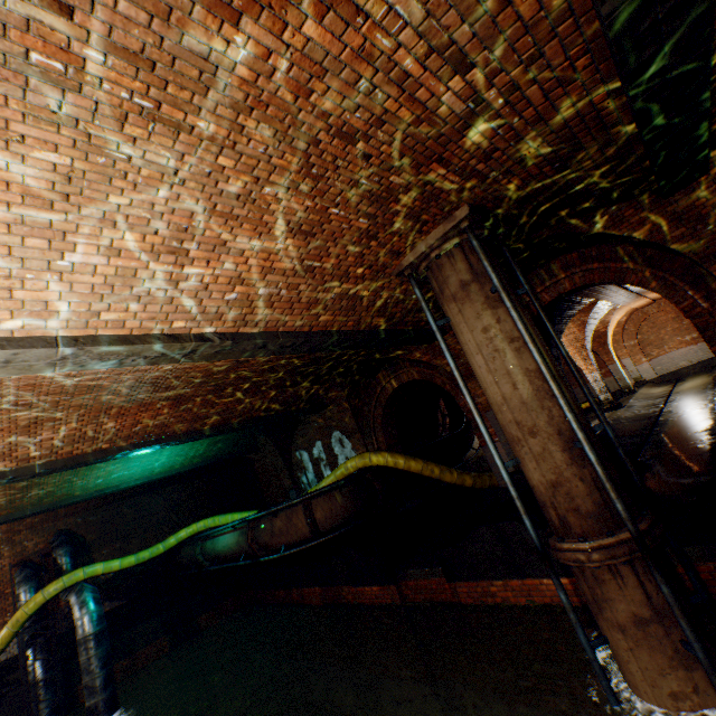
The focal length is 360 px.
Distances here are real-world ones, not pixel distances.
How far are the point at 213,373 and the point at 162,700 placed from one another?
1274 cm

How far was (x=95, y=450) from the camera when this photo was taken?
24.1 ft

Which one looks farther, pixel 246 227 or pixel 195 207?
pixel 246 227

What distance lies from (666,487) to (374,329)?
619 centimetres

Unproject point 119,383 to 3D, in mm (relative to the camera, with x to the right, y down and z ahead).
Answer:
(-3763, 397, 5641)

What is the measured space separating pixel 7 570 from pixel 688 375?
3390 cm

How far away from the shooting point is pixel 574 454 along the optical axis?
167 inches

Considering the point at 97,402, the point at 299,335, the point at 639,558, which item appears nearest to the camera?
the point at 639,558

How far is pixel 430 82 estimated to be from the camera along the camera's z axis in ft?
8.89

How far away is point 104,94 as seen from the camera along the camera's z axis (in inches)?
83.8

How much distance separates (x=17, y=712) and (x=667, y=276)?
1914 centimetres

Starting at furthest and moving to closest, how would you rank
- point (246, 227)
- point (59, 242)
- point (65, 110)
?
point (246, 227) > point (59, 242) > point (65, 110)

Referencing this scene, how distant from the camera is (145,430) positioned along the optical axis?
7.70 meters

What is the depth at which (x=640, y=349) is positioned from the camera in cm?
2302

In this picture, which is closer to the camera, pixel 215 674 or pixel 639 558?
pixel 639 558

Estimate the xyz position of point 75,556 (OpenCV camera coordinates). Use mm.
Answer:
(-10196, 7168, 12922)

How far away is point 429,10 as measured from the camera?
2.19 m

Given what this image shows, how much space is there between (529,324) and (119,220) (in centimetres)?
469

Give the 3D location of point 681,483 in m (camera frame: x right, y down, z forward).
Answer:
(5.92, 2.30, 6.54)

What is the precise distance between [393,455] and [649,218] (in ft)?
24.9

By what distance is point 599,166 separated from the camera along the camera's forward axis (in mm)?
4535

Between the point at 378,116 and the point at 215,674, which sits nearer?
the point at 378,116

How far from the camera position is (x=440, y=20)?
2268mm
